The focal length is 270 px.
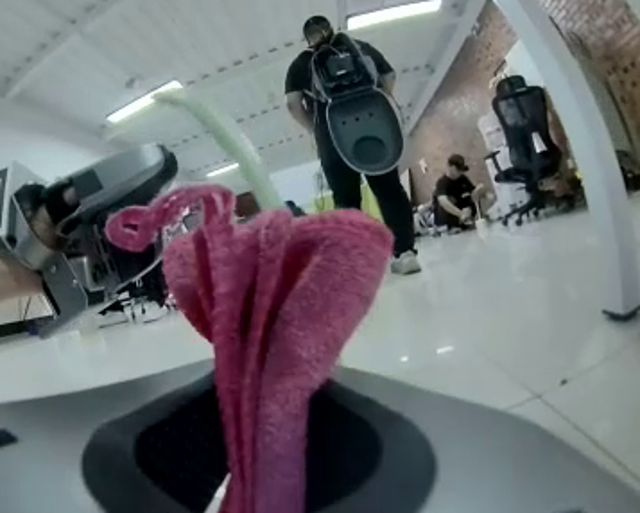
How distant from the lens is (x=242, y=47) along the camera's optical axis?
270.8cm

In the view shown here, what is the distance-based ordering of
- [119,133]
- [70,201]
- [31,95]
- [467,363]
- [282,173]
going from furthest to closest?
[282,173], [119,133], [31,95], [467,363], [70,201]

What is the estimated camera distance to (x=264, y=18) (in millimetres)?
2354

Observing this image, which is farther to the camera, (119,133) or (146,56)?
(119,133)

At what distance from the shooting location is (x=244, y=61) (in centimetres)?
298.3

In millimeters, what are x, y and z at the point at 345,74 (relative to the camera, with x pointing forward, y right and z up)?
(1190, 159, 898)

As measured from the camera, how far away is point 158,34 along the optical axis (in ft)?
6.599

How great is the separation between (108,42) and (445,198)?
419.0cm

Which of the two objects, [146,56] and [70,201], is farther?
[146,56]

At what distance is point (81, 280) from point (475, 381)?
19.14 inches

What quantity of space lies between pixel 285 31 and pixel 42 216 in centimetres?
372.1

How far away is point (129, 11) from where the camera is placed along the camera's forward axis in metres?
1.565

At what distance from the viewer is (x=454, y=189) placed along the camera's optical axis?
10.131 feet

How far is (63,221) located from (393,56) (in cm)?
495.8

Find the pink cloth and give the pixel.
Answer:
(284, 286)

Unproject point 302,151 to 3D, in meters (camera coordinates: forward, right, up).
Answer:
(6.183, -0.374, 2.509)

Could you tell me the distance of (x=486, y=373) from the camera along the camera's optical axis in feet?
1.241

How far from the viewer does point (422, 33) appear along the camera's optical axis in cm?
321.3
